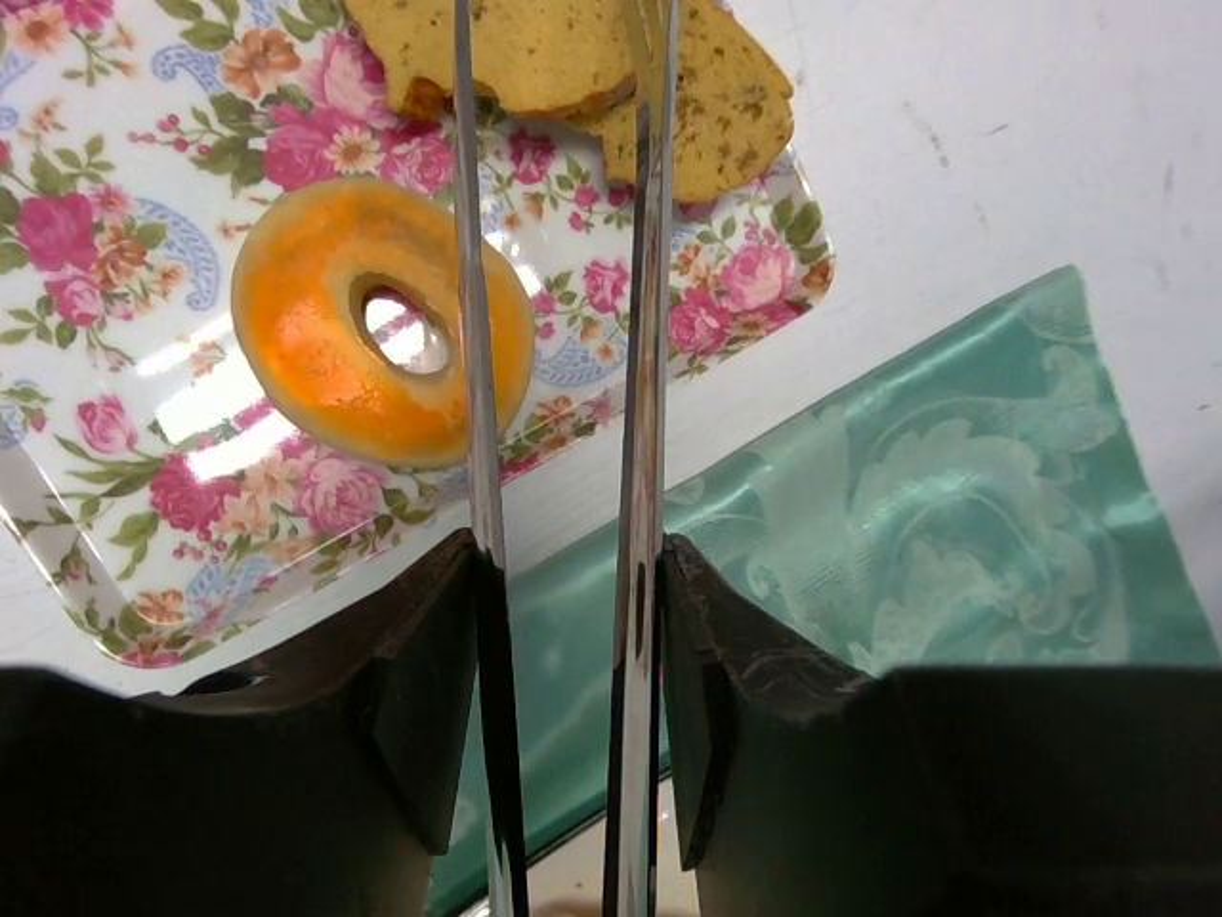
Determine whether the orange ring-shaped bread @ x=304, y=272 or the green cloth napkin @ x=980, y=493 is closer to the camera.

the orange ring-shaped bread

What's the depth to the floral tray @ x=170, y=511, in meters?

about 0.251 m

